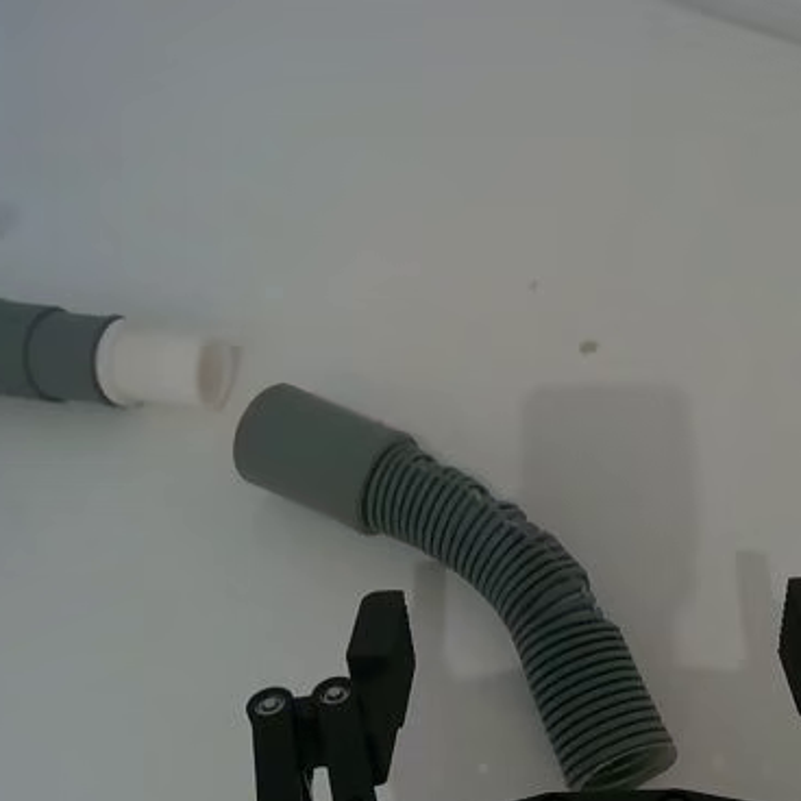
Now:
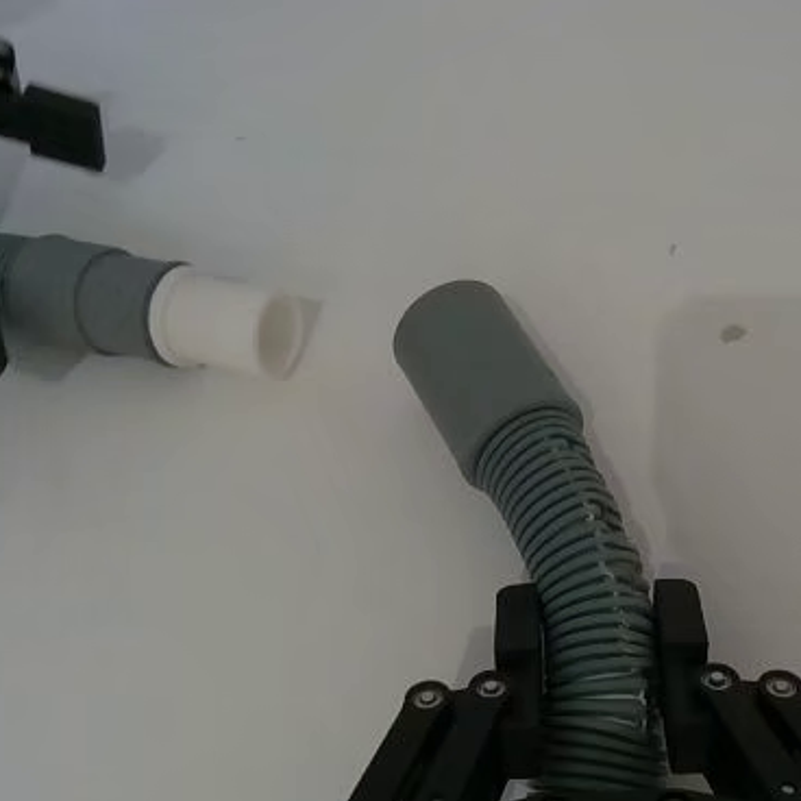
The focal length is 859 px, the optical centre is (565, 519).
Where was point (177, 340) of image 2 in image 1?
[121, 383]
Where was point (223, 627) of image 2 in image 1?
[184, 613]
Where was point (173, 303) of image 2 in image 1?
[116, 352]
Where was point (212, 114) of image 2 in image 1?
[120, 200]
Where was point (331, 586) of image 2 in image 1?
[278, 570]
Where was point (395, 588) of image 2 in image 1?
[332, 566]
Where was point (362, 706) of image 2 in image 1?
[315, 658]
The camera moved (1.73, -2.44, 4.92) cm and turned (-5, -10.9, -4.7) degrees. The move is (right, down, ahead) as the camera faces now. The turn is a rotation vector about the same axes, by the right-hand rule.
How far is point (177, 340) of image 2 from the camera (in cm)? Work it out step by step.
Match in image 1: (121, 383)
Lens distortion: small
Corrected for the turn = (121, 383) rotated by (5, 10.9, 4.7) degrees = (320, 290)
Shift in x = 320 - 177 = 143 px
Pixels from centre = 320 - 565 = -245 px
Depth = (focal length · move right - pixels from centre · move ahead) / shift = (859 · 1.73 - (-245) · 4.92) / 143 = (1486.07 - (-1205.4)) / 143 = 2691.47 / 143 = 18.8 cm
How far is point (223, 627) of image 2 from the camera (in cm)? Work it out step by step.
Match in image 1: (184, 613)
Lens distortion: small
Corrected for the turn = (184, 613) rotated by (5, 10.9, 4.7) degrees = (365, 511)
Shift in x = 365 - 223 = 142 px
Pixels from centre = 365 - 565 = -200 px
Depth = (focal length · move right - pixels from centre · move ahead) / shift = (859 · 1.73 - (-200) · 4.92) / 142 = (1486.07 - (-984)) / 142 = 2470.07 / 142 = 17.4 cm
